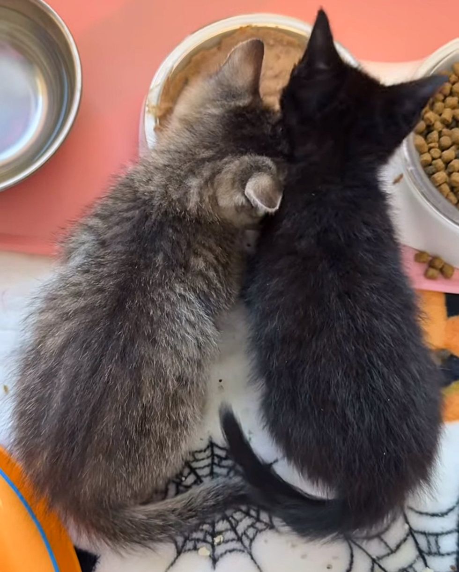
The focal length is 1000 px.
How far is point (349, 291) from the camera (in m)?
0.49
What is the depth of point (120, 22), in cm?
59.5
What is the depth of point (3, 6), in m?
0.57
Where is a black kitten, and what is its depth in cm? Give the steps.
Position in the image: (338, 307)
Endpoints: (322, 11), (342, 531)
Span in the image = √((342 - 322)² + (531 - 11)²) = 520 px
Physical span ≈ 25.8 cm
Distance = focal length × physical span / span in the image = 1000 × 25.8 / 520 = 49.6 cm
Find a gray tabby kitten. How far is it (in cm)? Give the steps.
Position in the image: (147, 318)
Endpoints: (79, 527), (236, 47)
Span in the image = √((236 - 79)² + (527 - 47)²) = 505 px
Physical span ≈ 25.2 cm
Distance = focal length × physical span / span in the image = 1000 × 25.2 / 505 = 49.9 cm
